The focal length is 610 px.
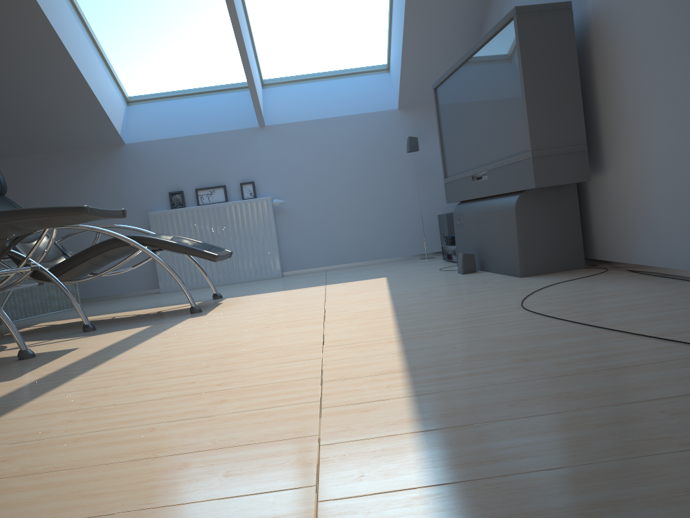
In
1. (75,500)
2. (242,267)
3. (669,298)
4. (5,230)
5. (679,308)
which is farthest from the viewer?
(242,267)

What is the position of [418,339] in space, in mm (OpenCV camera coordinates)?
(259, 282, 2124)

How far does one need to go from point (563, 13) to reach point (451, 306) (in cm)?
171

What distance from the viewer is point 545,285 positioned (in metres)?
3.06

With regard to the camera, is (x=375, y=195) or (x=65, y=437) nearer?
(x=65, y=437)

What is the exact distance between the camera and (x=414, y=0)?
4822 mm

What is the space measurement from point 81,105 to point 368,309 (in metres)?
3.80

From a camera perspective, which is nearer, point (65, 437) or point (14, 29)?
point (65, 437)

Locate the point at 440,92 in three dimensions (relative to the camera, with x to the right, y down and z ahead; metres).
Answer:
(0.74, -1.30, 4.71)

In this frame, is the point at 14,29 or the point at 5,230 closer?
the point at 5,230

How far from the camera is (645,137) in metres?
2.84

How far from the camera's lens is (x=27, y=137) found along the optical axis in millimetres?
5696

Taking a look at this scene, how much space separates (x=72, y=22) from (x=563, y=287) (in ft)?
14.6

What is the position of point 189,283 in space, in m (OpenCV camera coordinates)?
(-1.52, 0.24, 5.94)

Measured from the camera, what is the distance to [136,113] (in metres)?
6.15

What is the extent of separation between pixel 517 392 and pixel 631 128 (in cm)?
208

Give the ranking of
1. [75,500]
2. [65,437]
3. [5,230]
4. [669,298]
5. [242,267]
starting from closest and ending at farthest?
1. [75,500]
2. [65,437]
3. [669,298]
4. [5,230]
5. [242,267]

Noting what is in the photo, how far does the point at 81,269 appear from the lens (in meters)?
4.03

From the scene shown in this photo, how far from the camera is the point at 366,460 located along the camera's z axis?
3.64ft

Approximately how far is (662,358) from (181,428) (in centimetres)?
120

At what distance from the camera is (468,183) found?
4298mm

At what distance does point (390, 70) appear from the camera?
618 cm

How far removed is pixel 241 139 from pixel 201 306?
2.32m
